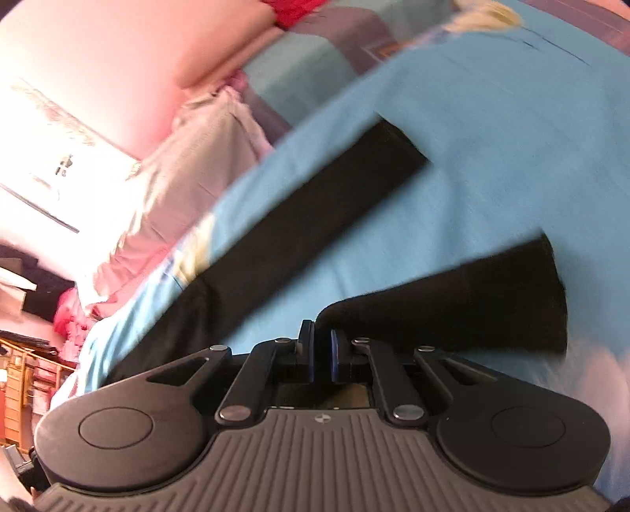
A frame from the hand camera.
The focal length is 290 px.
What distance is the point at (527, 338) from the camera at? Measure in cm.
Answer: ~14.1 cm
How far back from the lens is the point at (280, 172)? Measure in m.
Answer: ~0.377 m
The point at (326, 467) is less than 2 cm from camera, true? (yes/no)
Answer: no
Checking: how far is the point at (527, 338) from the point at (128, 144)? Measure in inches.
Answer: ~64.4 in
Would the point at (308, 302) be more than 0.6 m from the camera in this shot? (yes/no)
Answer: no
